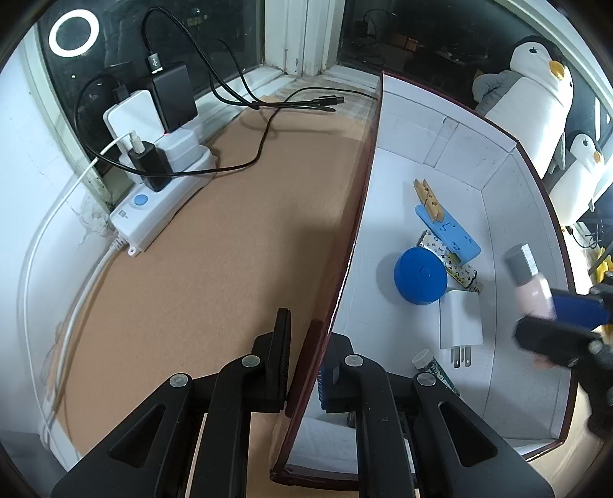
camera to the point at (312,289) longer than camera to the wooden clothespin at (428,199)?
no
Where along the depth axis is the blue round lid at (420,275), counting from the camera, in cm? Round it. Reply in plain English.
About 17 centimeters from the camera.
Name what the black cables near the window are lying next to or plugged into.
A white power strip with chargers
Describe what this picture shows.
A black robot gripper is over a white-lined box holding small items such as a clothespin, a round blue object and a white charger, with a power strip and penguin figures near the windows.
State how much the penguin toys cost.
Can't tell from the photo
